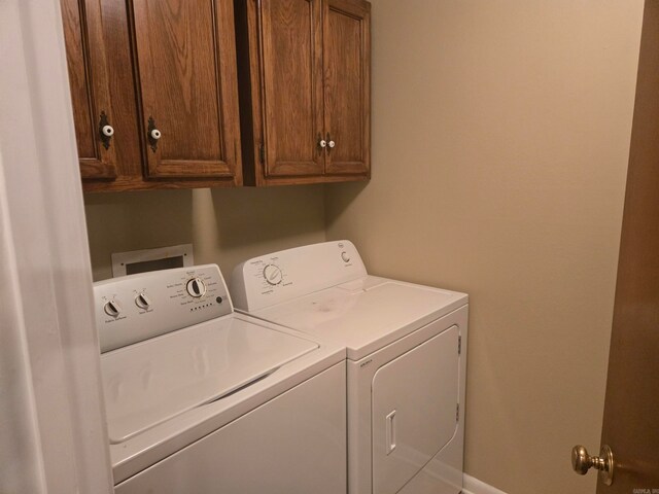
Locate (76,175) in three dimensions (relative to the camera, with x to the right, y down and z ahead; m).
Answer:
(-0.25, -0.07, 0.41)

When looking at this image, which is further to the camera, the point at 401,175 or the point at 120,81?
the point at 401,175

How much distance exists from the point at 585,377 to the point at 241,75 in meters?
1.67

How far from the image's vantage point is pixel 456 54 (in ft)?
5.48

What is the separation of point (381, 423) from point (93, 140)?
46.4 inches

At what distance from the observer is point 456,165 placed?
68.7 inches

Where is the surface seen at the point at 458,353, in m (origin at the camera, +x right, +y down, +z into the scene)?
(0.55, 0.45, 1.76)

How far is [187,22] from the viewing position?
1230mm

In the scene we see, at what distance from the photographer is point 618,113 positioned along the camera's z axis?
4.47 feet

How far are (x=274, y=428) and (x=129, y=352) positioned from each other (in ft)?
1.67

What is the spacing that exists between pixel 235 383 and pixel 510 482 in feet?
4.71

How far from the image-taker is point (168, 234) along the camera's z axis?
1.63 meters

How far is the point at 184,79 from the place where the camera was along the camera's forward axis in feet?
4.07

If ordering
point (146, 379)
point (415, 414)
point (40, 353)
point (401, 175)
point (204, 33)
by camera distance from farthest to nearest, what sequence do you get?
1. point (401, 175)
2. point (415, 414)
3. point (204, 33)
4. point (146, 379)
5. point (40, 353)

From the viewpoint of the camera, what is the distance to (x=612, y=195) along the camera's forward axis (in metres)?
1.41

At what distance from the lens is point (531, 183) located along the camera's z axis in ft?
5.14

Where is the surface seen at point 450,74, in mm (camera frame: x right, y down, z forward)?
(494, -704, 1701)

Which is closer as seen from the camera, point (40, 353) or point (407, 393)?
point (40, 353)

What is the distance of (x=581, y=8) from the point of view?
4.55 ft

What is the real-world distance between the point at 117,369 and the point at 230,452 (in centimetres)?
41

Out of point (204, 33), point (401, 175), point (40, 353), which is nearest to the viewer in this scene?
point (40, 353)

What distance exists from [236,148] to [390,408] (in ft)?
3.33
